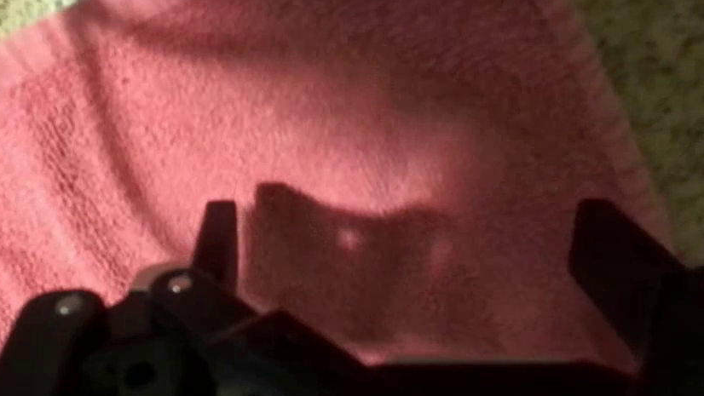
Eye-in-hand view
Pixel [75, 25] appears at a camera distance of 163 mm.
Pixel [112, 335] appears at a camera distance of 107 mm.
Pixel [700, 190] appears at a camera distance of 183 mm.
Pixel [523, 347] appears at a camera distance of 196 mm.
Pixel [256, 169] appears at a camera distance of 179 mm.
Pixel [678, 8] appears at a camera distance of 169 mm.
